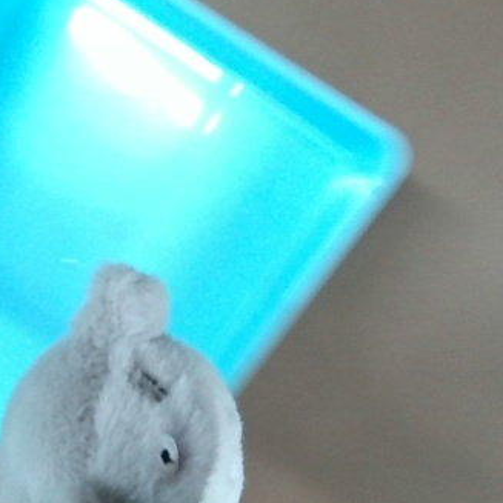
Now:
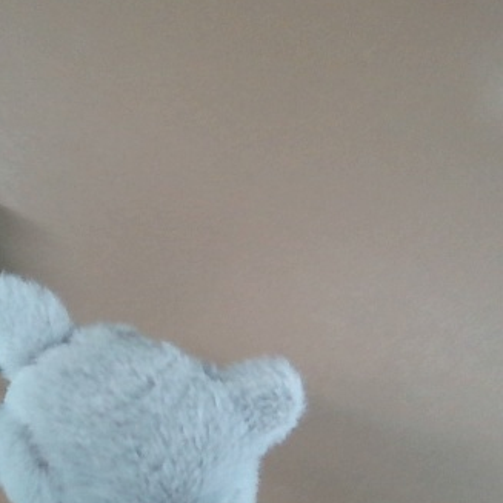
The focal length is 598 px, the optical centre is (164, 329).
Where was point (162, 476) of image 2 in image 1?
moved
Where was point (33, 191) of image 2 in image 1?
[453, 167]
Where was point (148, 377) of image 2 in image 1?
moved
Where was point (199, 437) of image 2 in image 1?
moved
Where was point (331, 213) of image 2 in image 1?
out of view
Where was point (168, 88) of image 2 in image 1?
out of view
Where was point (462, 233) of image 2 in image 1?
out of view
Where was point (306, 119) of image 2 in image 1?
out of view
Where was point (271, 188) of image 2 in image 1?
out of view
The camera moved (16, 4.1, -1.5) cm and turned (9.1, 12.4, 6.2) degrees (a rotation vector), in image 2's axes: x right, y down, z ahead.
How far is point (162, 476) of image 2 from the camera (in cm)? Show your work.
Match in image 1: it moved, so can't triangulate
Depth ≈ 11.5 cm
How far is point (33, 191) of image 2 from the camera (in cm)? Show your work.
Match in image 1: (453, 167)
Lens distortion: small
With the camera's turn undone = (453, 167) rotated by (-9.1, -12.4, -6.2) degrees = (288, 253)
Parallax in x = 288 − 33 = 255 px
Pixels from centre = 288 − 164 = 124 px
Depth = (focal length × move right − pixels from centre × move ahead) ÷ parallax = (598 × 16 − 124 × (-1.5)) ÷ 255 = (9568 − (-186)) ÷ 255 = 9754 ÷ 255 = 38.3 cm
